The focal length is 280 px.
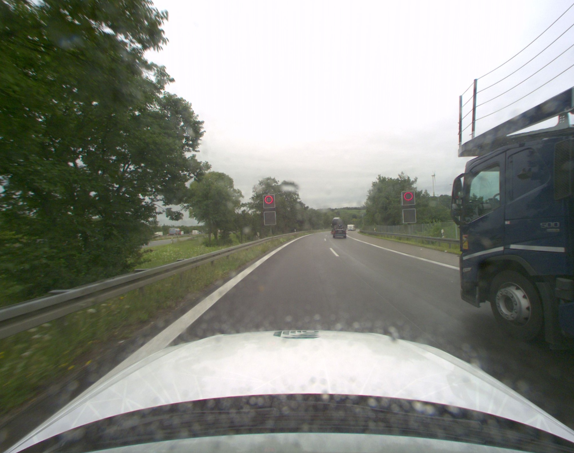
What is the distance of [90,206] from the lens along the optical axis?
395 inches

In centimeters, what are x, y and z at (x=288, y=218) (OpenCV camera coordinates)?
(33, -176, 6704)

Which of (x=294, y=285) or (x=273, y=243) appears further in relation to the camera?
(x=273, y=243)

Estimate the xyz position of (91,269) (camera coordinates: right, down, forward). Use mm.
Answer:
(-5742, 1258, 8256)

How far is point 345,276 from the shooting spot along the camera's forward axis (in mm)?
8530

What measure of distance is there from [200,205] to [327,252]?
21257mm

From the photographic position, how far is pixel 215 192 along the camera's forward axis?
3286 cm

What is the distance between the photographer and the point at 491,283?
4095 millimetres

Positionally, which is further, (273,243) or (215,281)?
(273,243)

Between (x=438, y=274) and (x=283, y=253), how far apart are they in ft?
30.9

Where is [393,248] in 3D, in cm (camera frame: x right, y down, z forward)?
(787, 158, 2019)

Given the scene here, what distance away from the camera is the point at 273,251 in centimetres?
1789

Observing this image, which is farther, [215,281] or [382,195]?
[382,195]

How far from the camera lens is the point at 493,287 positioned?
4.02 meters

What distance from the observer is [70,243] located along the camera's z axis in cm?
854

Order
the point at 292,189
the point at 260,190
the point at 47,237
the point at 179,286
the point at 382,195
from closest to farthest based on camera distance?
the point at 179,286 → the point at 47,237 → the point at 260,190 → the point at 382,195 → the point at 292,189

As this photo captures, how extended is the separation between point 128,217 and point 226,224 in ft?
139

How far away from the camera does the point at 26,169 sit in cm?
636

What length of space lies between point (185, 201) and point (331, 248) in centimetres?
1199

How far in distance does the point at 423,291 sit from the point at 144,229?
9.40m

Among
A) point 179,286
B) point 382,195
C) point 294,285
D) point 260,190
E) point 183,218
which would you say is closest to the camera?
point 179,286

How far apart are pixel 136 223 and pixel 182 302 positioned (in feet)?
18.7

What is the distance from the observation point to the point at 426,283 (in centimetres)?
734
